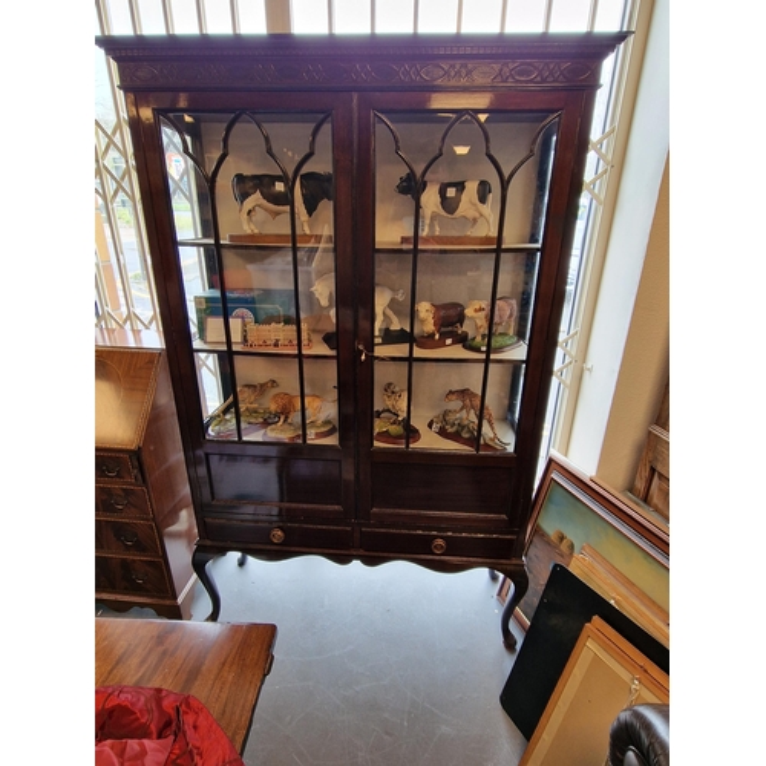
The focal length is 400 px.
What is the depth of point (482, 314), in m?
1.188
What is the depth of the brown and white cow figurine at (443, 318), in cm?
122.7
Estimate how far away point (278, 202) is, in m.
1.125
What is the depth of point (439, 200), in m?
1.110
